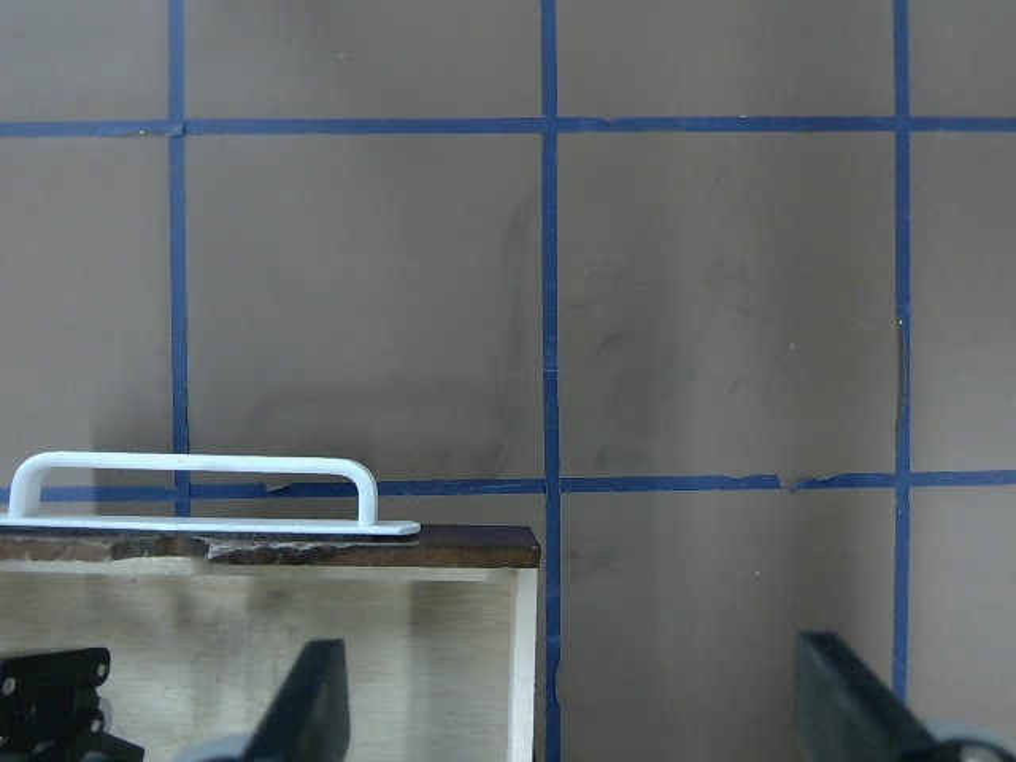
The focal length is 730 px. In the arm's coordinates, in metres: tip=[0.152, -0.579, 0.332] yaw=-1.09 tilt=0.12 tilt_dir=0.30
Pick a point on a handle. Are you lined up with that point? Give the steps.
Handle: pixel (26, 488)
Where the gripper would land: (521, 479)
Gap right in the image: about -0.232 m
Gap up in the image: about 0.018 m
Image right, in the arm's axes = (cos(yaw), sin(yaw)) = (cos(-1.09), sin(-1.09)) = (0.462, -0.887)
Image up, in the arm's axes = (-sin(yaw), cos(yaw)) = (0.887, 0.462)
Move = gap right * image right + gap up * image up = -0.232 * (0.462, -0.887) + 0.018 * (0.887, 0.462) = (-0.091, 0.214) m
Goal = tip + move = (0.152, -0.579) + (-0.091, 0.214) = (0.061, -0.365) m
Distance to move = sqrt((-0.091)^2 + 0.214^2) = 0.233 m
Lined up (within 0.02 m)? 0.233 >= 0.02, so no
